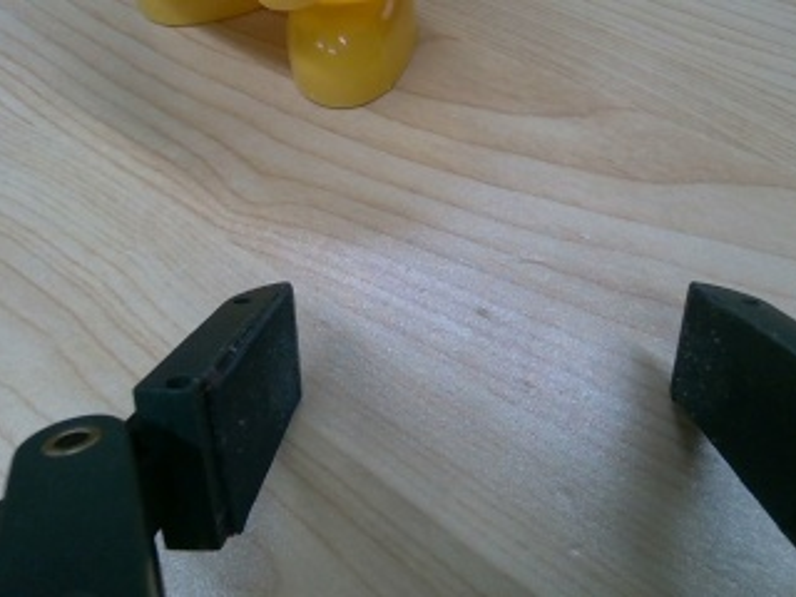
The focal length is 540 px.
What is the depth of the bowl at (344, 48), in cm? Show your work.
Actual size ~ 3.1 cm
Opposite edges: (289, 54), (411, 54)
Apparent size = 411 - 289 = 122 px
Distance = focal length * actual size / apparent size = 540 * 3.1 / 122 = 13.7 cm
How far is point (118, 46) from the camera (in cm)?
15.1
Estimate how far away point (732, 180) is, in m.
0.127
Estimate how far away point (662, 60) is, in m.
0.146
